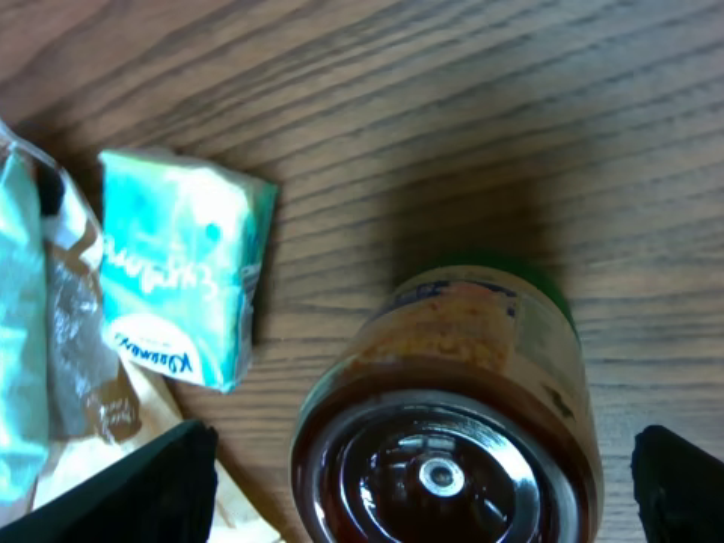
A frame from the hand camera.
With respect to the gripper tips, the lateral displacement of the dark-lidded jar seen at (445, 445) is 0.002 meters to the right.
